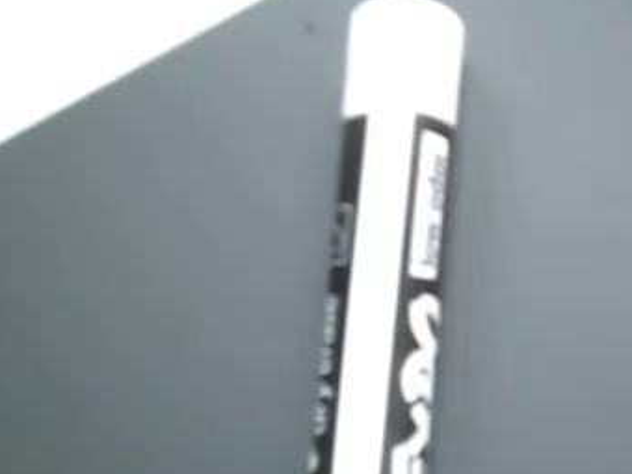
What's the range from the camera to the spot at [473, 118]?
Answer: ~11.6 cm.
Tell me how far into the scene the black marker at pixel [378, 389] sits, measured from the camera.
Answer: ~9.1 cm.
I need to know: is the spot at [101, 432] nearer the camera than the spot at [450, 452] is?
Answer: No.
Which lies at a shorter distance from the camera: the spot at [203, 302] or the spot at [547, 240]?
Answer: The spot at [547, 240].
